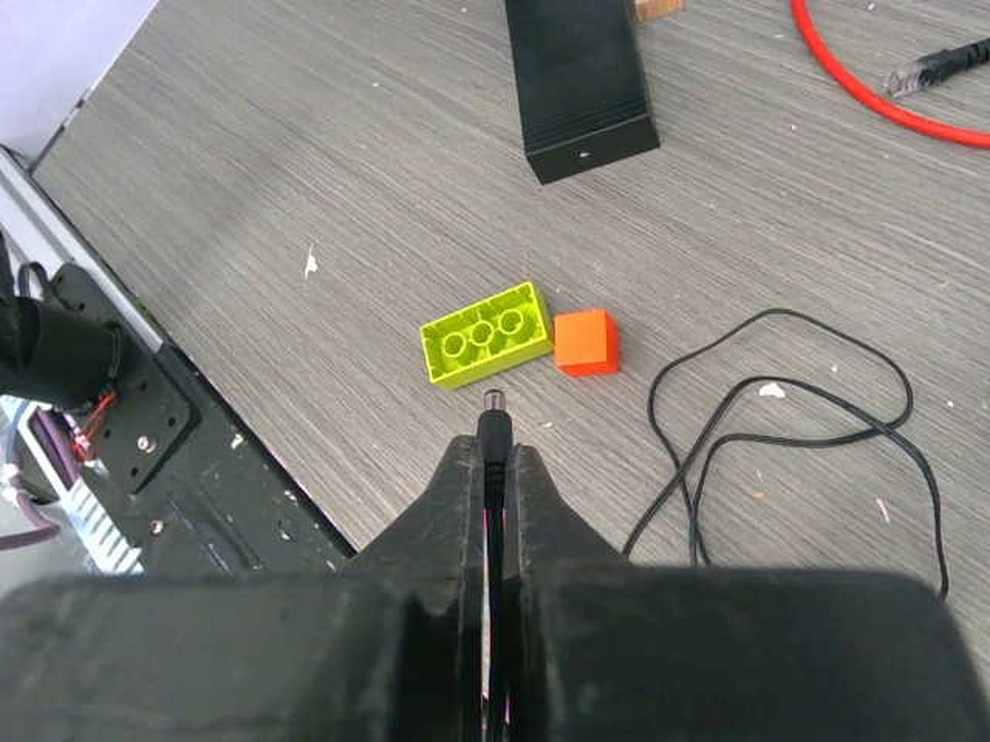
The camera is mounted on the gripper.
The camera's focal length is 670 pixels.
> Estimate the camera's range to the orange wooden block at (585, 328). I need it in cm.
30.9
> Planning a pinch grasp: is the orange wooden block at (585, 328) narrower than the 1 cm finger gap?
No.
